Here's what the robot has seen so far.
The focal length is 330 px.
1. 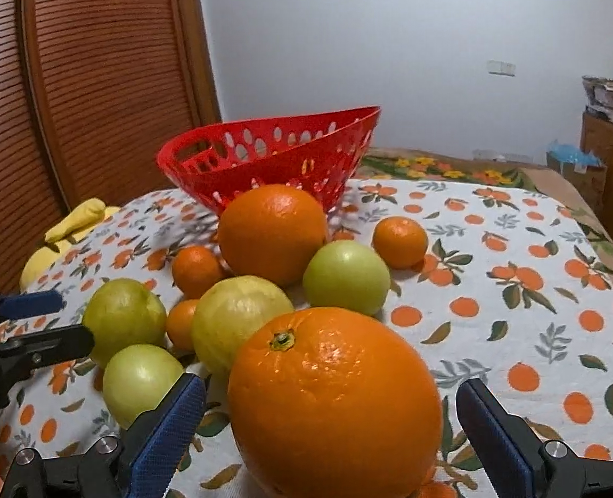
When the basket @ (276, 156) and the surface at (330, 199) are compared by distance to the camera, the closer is the basket @ (276, 156).
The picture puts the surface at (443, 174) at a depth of 115.9cm.
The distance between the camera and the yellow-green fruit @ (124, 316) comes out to 17.4cm.
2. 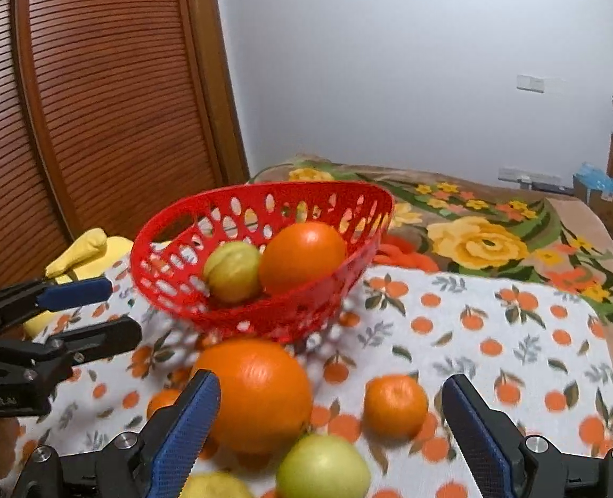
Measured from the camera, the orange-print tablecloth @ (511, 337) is 24.1cm away.
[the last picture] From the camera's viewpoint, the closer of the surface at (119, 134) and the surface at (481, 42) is the surface at (119, 134).
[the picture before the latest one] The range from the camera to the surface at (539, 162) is 175.2cm.
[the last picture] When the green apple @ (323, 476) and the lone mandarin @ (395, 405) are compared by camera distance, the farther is the lone mandarin.
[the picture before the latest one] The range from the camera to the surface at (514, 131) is 172.6cm.
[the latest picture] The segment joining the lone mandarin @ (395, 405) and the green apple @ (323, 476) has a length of 6.8cm.
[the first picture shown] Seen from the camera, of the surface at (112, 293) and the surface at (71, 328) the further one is the surface at (112, 293).
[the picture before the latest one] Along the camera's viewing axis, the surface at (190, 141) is 39.2cm out.
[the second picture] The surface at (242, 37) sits 196.4cm from the camera.
